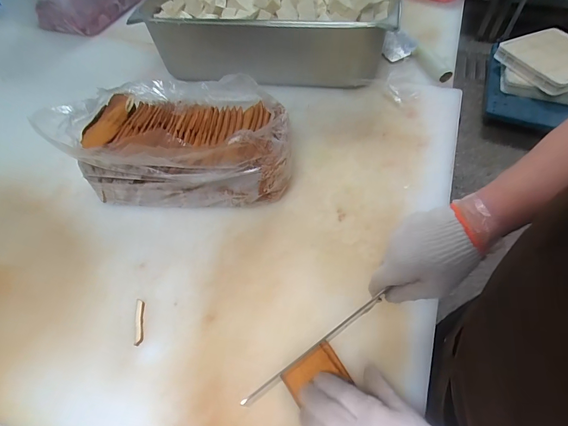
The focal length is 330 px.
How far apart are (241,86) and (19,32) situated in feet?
2.61

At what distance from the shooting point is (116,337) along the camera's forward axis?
434 mm

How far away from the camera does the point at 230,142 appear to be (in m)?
0.41

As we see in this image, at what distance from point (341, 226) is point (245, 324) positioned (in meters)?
0.20

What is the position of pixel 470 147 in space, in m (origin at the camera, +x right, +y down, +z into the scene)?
(0.900, -0.316, 1.582)

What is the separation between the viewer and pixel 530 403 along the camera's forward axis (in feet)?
0.56

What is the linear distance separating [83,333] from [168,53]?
0.56 m

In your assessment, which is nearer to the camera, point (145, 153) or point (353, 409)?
point (353, 409)

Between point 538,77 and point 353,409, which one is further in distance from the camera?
point 538,77

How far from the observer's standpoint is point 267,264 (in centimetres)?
48.3

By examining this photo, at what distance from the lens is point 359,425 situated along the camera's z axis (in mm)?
304

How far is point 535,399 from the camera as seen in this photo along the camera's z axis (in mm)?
168

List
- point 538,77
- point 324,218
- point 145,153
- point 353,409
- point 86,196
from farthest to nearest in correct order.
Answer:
point 538,77 > point 86,196 > point 324,218 > point 145,153 > point 353,409

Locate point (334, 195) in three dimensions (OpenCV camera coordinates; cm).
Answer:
(8.4, -2.8, 54.4)

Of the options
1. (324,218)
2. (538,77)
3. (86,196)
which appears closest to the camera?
(324,218)

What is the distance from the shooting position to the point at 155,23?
0.63 meters

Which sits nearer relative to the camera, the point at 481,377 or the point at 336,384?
the point at 481,377

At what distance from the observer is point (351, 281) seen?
1.507 feet

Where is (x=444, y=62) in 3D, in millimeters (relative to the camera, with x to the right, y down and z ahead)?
(378, -354, 772)

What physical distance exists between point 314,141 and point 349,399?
0.44 meters

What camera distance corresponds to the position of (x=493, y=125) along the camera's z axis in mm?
1547

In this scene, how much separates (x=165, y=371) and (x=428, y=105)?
641 mm

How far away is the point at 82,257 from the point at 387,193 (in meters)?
0.50
